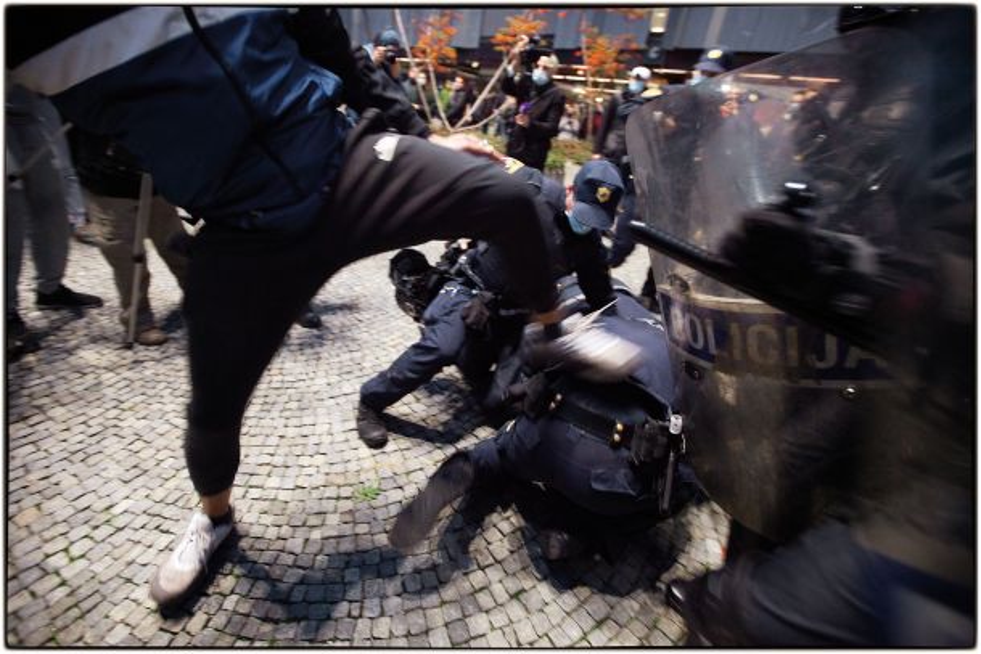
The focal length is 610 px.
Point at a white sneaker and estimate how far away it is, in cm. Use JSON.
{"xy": [586, 349], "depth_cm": 141.3}
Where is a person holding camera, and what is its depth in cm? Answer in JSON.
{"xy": [533, 102], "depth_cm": 467.5}
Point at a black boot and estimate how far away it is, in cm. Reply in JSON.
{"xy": [431, 500], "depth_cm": 166.4}
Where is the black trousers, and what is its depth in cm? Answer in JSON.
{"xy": [307, 259], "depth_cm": 113.1}
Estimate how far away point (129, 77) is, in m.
0.934
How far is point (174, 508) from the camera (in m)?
1.645
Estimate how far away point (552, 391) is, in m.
1.666
